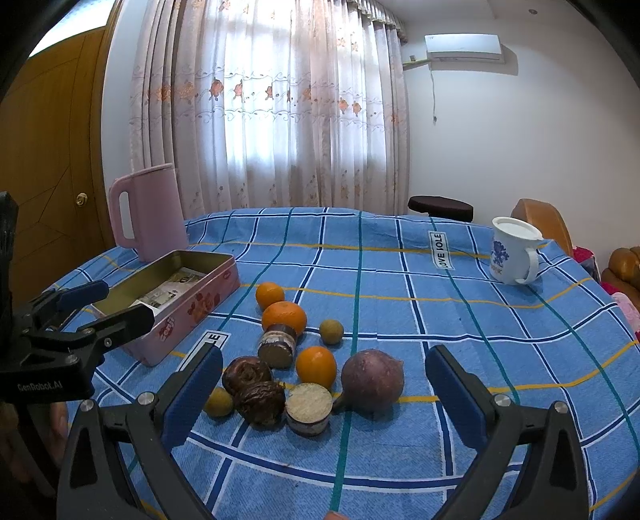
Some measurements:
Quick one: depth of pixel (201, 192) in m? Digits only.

1.054

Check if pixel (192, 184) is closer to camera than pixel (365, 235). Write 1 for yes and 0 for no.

0

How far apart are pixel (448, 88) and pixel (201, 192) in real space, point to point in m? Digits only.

2.459

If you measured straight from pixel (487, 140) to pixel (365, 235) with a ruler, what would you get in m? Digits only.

2.279

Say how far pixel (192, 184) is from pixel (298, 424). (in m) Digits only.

1.180

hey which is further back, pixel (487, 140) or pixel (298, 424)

pixel (487, 140)

